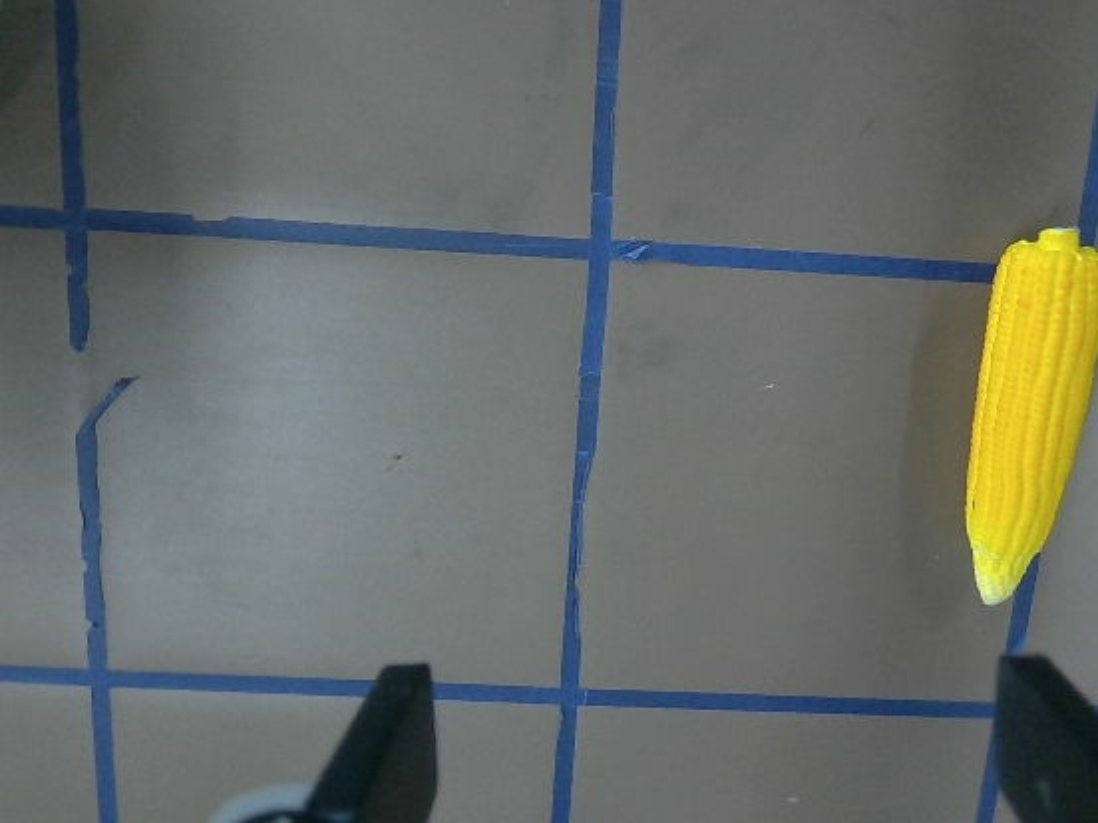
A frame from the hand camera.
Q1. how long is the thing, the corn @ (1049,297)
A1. 18.5 centimeters

